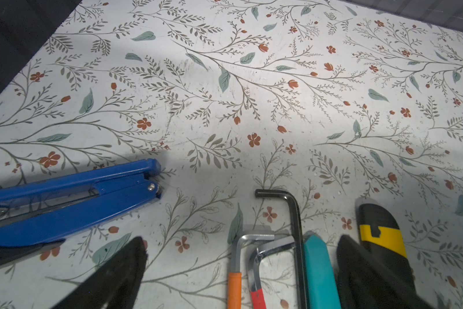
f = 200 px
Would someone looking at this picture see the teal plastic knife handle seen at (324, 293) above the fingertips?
No
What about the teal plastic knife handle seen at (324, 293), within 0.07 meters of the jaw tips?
No
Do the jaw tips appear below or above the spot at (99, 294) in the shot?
Above
